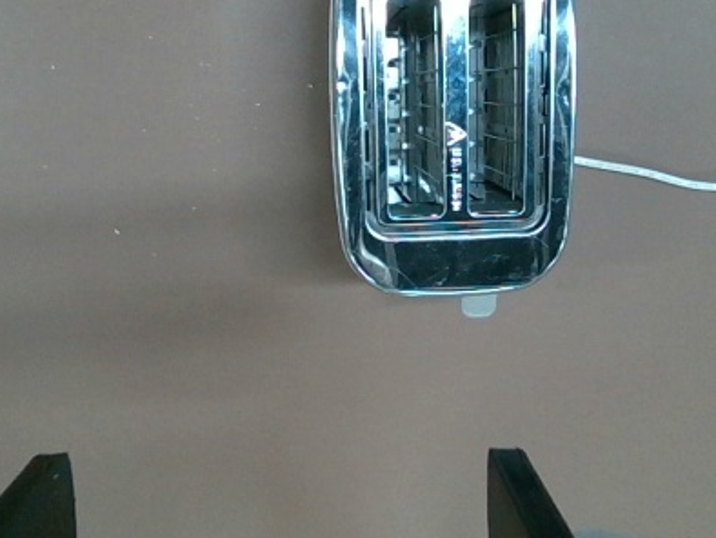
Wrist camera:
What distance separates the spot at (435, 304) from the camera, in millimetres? About 663 millimetres from the camera.
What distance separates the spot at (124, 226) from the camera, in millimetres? About 627 millimetres from the camera.
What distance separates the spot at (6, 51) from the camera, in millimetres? About 582 millimetres from the camera.
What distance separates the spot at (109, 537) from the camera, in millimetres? About 704 millimetres from the camera.
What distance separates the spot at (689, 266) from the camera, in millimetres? About 667 millimetres from the camera.
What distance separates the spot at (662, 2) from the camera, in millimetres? About 605 millimetres from the camera.
